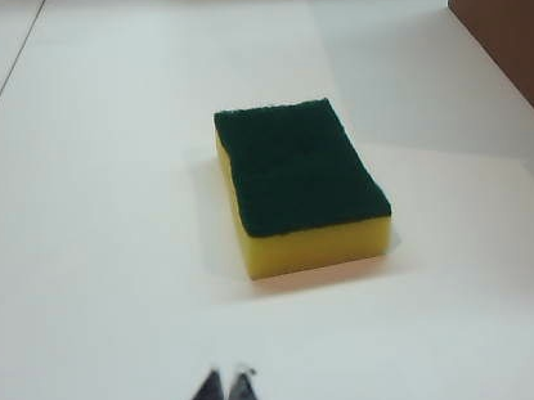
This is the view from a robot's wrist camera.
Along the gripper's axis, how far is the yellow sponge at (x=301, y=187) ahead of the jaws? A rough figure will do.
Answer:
7 inches
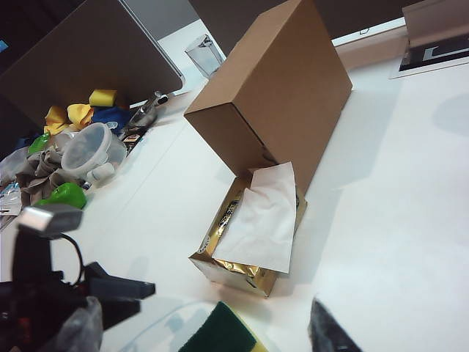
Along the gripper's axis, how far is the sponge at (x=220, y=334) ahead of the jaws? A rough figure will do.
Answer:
6 inches
